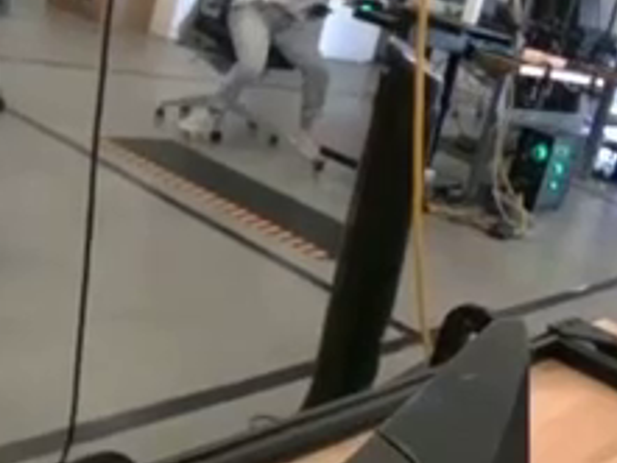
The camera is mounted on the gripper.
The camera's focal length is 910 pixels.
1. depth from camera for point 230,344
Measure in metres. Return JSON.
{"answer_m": 2.73}
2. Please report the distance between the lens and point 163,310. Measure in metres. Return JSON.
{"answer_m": 2.85}
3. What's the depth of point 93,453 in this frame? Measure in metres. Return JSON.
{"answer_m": 2.10}
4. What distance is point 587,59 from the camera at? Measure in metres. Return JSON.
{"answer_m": 4.54}
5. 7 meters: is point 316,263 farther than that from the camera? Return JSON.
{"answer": false}
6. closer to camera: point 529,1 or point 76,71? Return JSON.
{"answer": "point 529,1"}
